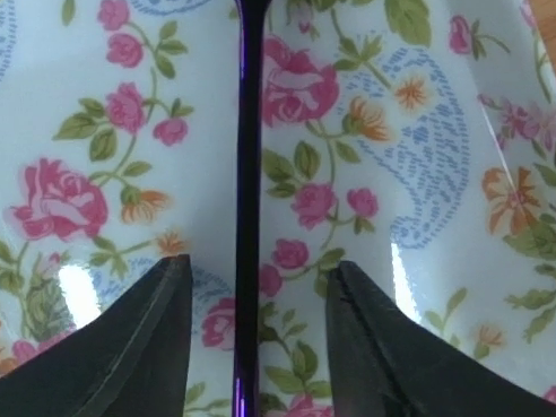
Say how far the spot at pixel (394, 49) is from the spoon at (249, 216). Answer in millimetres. 44 mm
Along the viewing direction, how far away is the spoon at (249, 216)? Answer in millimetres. 146 mm
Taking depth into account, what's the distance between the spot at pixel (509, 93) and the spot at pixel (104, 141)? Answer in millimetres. 81 mm
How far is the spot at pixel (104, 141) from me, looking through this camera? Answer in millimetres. 149 mm
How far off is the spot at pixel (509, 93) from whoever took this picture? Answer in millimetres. 140 mm
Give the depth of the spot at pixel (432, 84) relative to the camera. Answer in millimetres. 146 mm
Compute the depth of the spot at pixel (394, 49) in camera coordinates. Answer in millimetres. 144 mm
